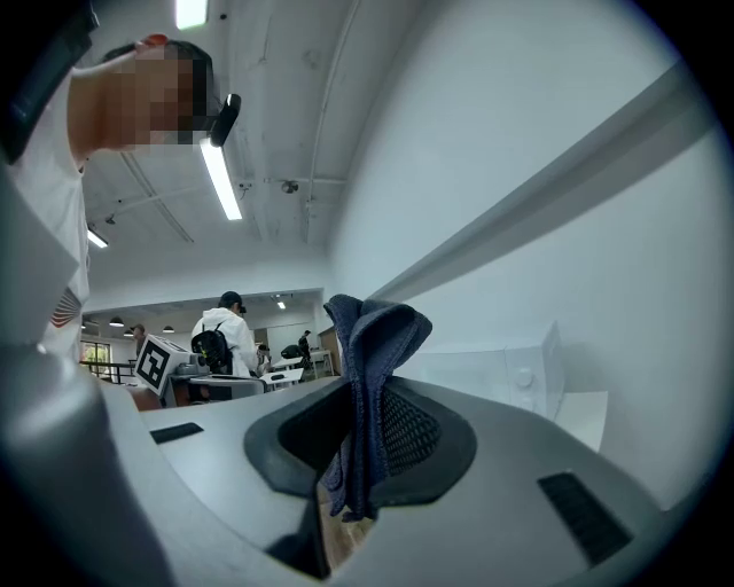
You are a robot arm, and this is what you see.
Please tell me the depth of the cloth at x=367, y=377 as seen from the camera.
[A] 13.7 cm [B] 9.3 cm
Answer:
B
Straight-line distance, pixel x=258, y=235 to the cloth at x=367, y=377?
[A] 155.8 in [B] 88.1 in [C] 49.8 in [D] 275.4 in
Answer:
A
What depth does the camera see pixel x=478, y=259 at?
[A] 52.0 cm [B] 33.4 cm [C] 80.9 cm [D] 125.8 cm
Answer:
C
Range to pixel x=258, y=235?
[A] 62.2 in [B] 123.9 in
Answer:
B
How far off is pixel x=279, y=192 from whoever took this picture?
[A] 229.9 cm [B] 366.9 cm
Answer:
A
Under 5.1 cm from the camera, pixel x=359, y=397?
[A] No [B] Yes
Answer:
A
